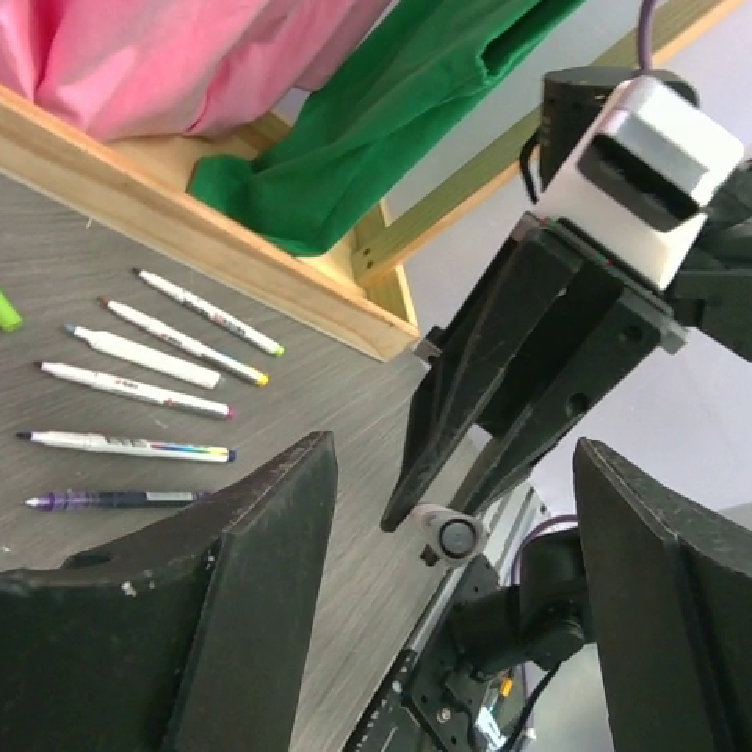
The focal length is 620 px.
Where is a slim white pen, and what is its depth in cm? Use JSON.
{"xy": [105, 383], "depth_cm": 37.4}
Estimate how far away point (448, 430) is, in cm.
22.6
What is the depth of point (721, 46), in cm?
60.8
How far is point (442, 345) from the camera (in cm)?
28.2
